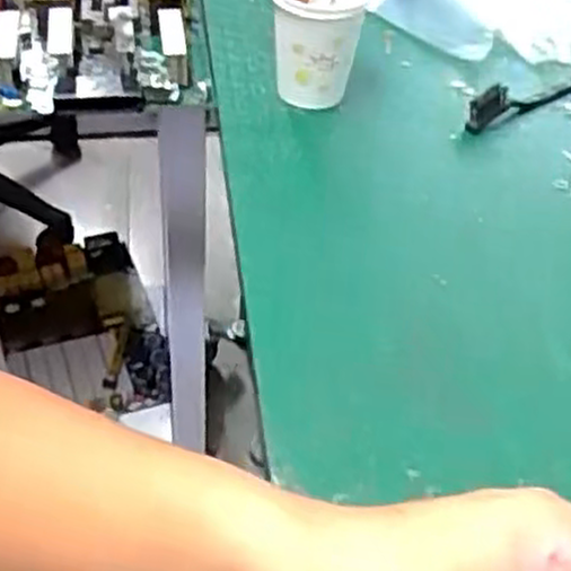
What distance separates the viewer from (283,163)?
64.6 cm

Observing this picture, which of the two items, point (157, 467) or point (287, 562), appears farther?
point (157, 467)

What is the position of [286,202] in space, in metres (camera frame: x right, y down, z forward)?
(0.000, -0.057, 0.620)

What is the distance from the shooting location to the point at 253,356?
1.712 ft

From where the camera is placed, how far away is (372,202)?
625 mm

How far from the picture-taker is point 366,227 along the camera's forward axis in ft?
1.992

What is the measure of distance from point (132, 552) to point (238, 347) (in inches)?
45.07

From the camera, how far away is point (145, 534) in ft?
1.095

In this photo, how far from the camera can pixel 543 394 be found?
1.690 feet

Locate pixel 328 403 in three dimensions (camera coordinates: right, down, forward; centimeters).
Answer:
(2.4, 6.6, 50.3)

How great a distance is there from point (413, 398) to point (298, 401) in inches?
2.58

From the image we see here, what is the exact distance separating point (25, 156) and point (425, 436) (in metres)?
1.529

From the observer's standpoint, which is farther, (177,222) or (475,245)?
(177,222)

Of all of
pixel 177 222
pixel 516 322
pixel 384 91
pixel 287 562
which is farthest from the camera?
pixel 177 222

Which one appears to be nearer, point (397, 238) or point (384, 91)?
point (397, 238)

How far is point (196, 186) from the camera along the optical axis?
0.907m

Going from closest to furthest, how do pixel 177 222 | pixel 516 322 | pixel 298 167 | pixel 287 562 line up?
pixel 287 562
pixel 516 322
pixel 298 167
pixel 177 222

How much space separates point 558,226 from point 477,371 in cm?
15.0

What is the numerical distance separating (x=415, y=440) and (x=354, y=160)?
241mm

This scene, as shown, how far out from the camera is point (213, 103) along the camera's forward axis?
70.1 cm

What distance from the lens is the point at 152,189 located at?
176.0cm

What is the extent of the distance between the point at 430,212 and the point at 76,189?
4.305 ft

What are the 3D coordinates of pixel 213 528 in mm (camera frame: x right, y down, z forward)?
(-26, 89, 325)
